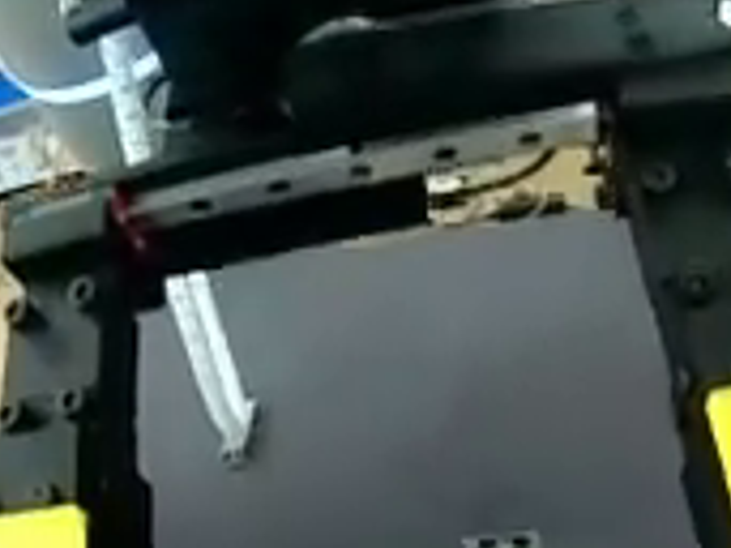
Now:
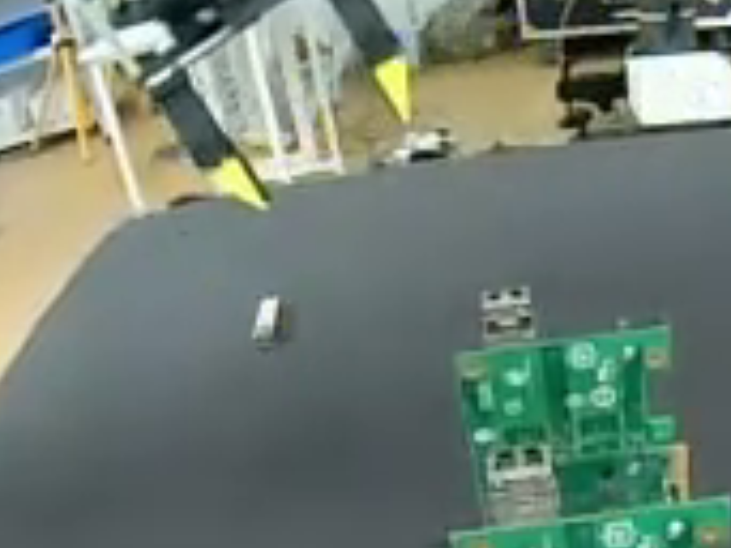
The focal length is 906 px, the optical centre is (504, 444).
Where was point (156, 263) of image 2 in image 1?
hidden
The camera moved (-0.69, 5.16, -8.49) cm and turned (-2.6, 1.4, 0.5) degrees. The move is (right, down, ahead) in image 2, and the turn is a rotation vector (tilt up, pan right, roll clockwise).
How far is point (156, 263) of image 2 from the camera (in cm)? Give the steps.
In image 1: hidden, so can't triangulate
Estimated depth ≈ 72.0 cm
